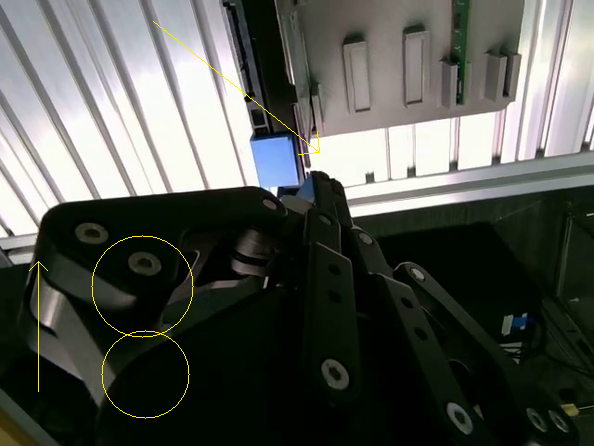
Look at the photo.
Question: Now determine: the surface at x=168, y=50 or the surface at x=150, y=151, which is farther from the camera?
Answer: the surface at x=150, y=151

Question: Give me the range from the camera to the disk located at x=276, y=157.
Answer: 18.0 centimeters

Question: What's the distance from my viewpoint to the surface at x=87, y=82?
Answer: 31.7 centimeters

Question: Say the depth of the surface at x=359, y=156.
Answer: 34.7 centimeters

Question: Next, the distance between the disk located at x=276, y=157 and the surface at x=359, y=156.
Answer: 18.3 centimeters

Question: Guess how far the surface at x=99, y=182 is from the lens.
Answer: 37.0 centimeters

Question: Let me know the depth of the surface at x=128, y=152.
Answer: 35.2 centimeters

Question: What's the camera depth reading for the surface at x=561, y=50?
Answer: 29.2 centimeters

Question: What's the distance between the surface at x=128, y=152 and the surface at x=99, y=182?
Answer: 4.9 centimeters

